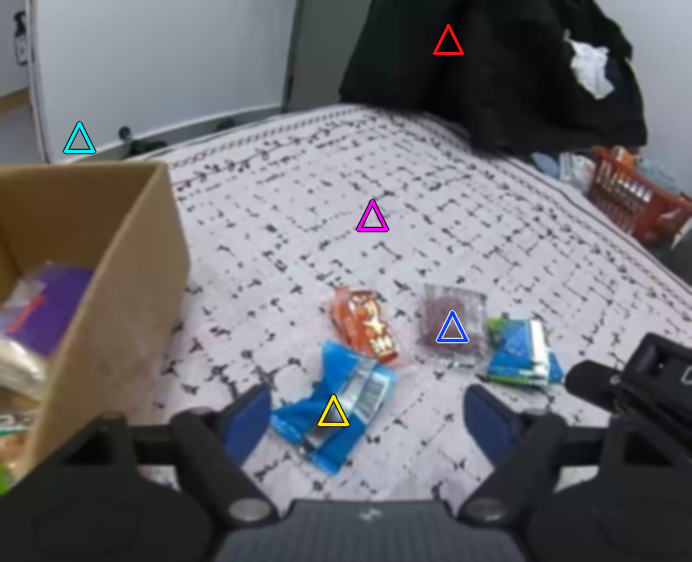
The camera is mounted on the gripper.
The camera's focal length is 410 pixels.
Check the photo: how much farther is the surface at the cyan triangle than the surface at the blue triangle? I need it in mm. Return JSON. {"estimate_mm": 760}
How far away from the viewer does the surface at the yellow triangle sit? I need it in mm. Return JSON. {"estimate_mm": 178}
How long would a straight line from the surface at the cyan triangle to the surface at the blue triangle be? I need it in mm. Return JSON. {"estimate_mm": 1255}
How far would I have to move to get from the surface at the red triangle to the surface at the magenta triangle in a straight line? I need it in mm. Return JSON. {"estimate_mm": 257}
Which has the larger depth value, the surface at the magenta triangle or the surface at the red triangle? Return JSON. {"estimate": "surface at the red triangle"}
